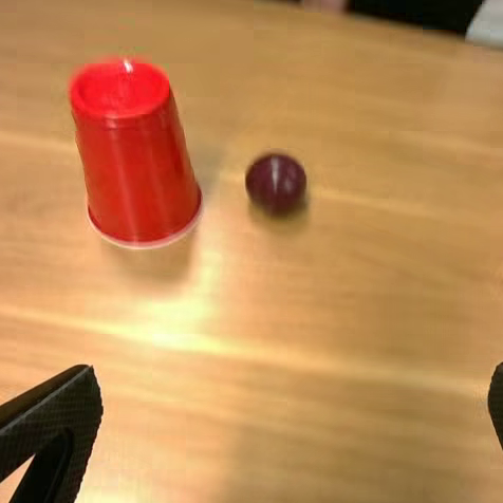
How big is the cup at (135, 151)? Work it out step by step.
Real span ≈ 13.6 cm
Edge pixels: (121, 59), (151, 246)
Span in pixels = √((151 − 121)² + (246 − 59)²) = 189 px
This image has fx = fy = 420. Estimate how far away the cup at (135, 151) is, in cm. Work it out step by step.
Depth = focal length × real span / span in pixels = 420 × 13.6 / 189 = 30.2 cm
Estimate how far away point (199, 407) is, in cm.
26.6
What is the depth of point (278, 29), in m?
0.546
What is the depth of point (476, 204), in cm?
41.1
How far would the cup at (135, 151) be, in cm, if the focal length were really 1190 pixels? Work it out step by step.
Depth = focal length × real span / span in pixels = 1190 × 13.6 / 189 = 85.6 cm
